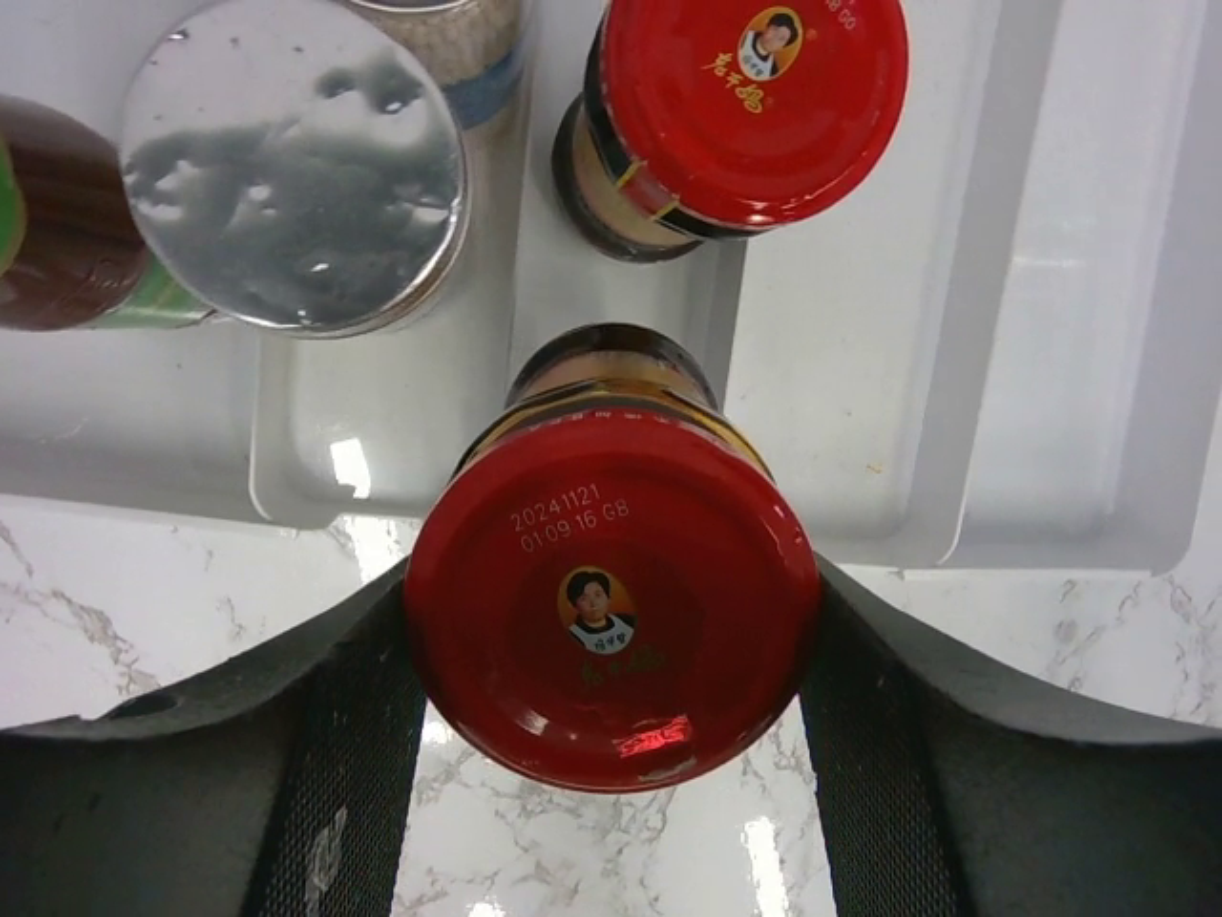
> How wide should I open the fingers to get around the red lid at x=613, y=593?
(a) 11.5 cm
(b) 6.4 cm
(b)
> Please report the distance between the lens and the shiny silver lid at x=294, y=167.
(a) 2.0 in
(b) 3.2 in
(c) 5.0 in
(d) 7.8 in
(c)
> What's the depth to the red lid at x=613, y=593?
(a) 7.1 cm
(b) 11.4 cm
(b)
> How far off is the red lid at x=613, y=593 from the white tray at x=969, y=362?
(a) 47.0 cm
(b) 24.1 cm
(b)
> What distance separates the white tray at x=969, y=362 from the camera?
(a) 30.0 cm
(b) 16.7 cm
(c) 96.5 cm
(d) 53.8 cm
(a)
